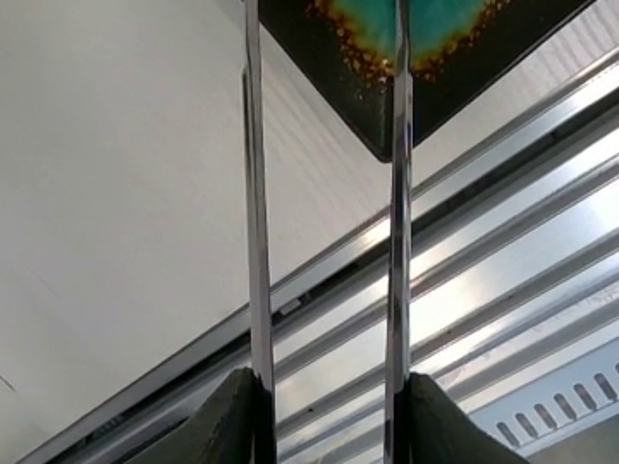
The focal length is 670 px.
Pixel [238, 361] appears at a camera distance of 34.2 centimeters.
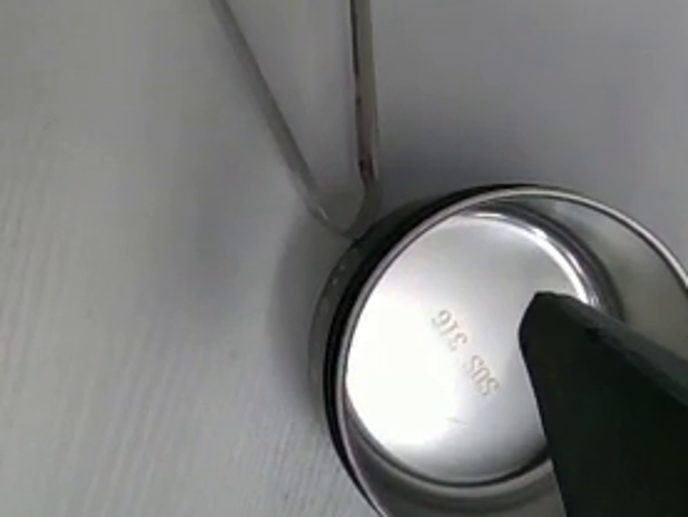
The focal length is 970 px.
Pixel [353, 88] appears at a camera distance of 34.6 centimeters.
